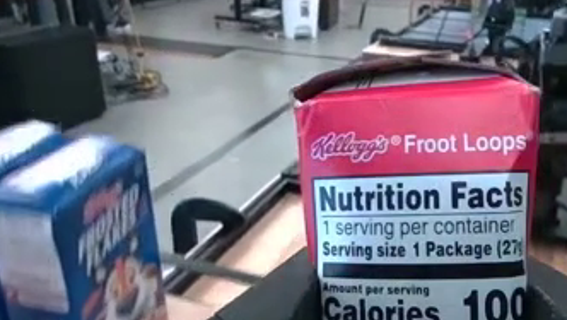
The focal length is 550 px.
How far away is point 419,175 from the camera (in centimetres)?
8.5

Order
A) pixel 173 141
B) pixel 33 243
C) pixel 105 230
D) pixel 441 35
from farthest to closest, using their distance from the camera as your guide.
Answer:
pixel 173 141, pixel 441 35, pixel 105 230, pixel 33 243

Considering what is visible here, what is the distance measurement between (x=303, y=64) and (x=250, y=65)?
48.5 cm

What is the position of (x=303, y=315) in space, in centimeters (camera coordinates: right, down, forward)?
(0.3, 2.3, 8.0)

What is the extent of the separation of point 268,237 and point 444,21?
5.717 ft

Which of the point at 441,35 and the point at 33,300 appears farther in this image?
the point at 441,35

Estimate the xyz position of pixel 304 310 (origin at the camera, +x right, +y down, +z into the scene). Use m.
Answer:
(0.003, 0.022, 0.081)

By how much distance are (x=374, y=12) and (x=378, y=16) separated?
10.2 cm

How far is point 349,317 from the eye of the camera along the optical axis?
0.297 feet

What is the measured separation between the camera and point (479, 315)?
84mm

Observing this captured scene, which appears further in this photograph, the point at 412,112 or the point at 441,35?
the point at 441,35

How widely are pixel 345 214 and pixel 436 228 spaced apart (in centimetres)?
1.5

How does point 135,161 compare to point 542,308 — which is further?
point 135,161

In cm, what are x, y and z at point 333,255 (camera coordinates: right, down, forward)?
(0.9, 1.6, 9.1)

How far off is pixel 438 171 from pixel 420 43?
1895mm

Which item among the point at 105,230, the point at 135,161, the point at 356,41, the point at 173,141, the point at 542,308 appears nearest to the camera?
the point at 542,308

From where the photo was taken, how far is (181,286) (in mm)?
640

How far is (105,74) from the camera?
4573 millimetres

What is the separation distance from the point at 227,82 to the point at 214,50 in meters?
1.07

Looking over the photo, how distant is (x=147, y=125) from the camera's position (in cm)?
380.4

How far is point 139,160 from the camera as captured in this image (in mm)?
312

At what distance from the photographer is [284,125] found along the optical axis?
373.3cm

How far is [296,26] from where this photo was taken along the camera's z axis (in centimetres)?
610.4
